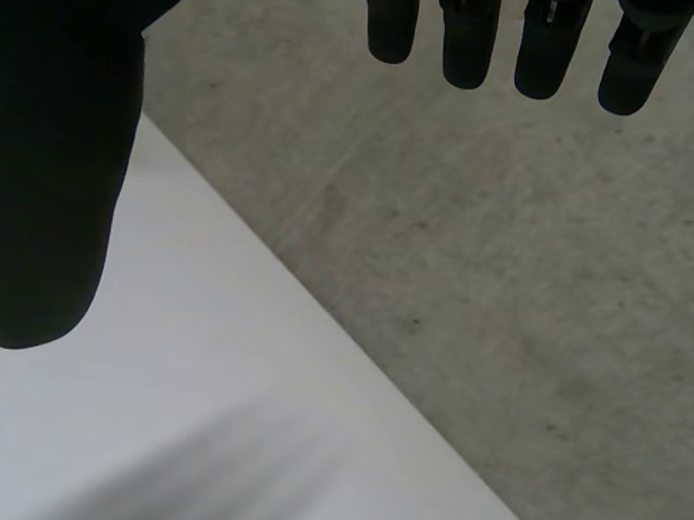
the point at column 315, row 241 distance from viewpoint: 739 millimeters
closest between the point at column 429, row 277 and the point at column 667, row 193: The point at column 667, row 193
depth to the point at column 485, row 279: 660 millimeters
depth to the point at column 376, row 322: 713 millimeters
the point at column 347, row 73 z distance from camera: 709 millimeters
